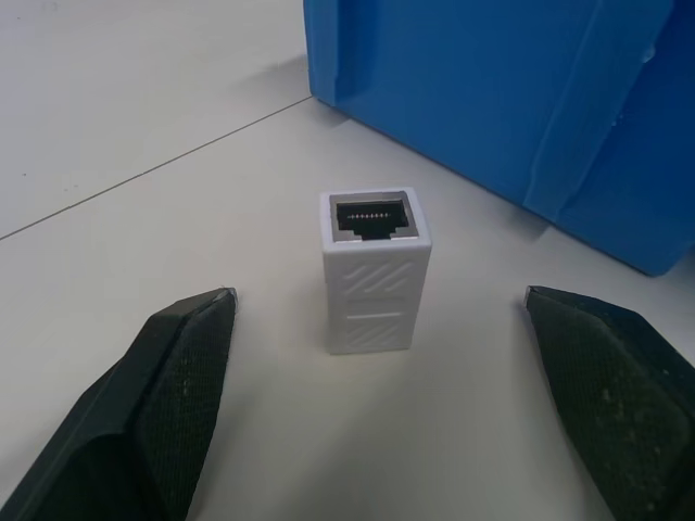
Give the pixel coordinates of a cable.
I don't see any cable in this image.

Locate the upright white coupler and estimate the distance from the camera (centimetres).
(374, 271), 8.2 centimeters

Looking at this photo, is the spot at pixel (379, 202) or the spot at pixel (312, 76) farther from where the picture was taken?
The spot at pixel (312, 76) is further.

